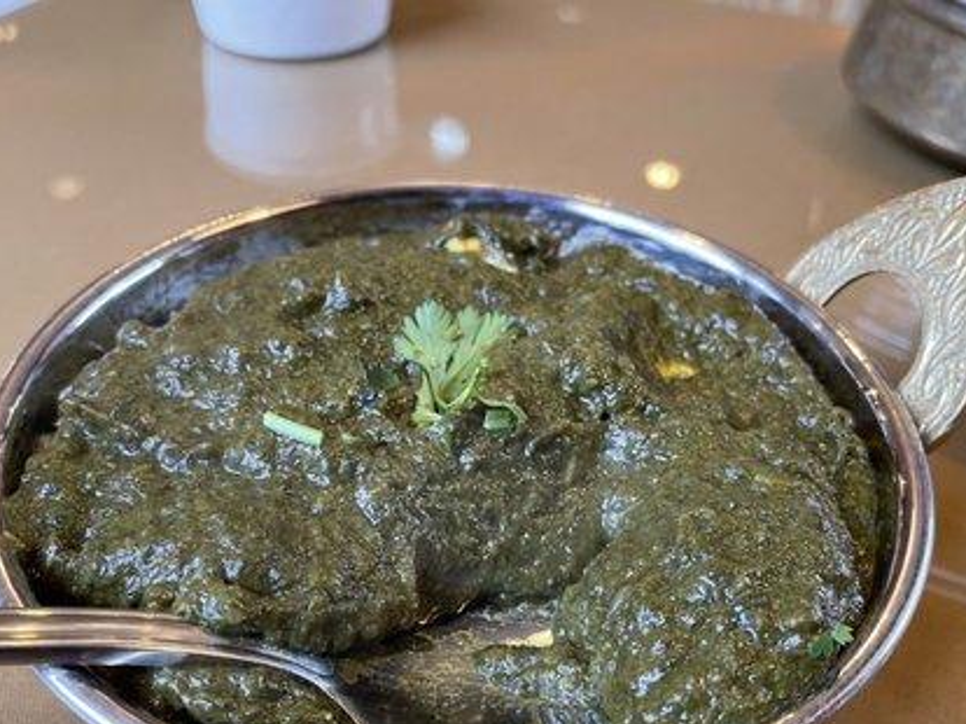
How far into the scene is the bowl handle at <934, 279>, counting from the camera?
32.7 cm
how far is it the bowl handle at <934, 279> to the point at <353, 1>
22.2 cm
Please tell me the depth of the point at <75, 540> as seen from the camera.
28.6 cm
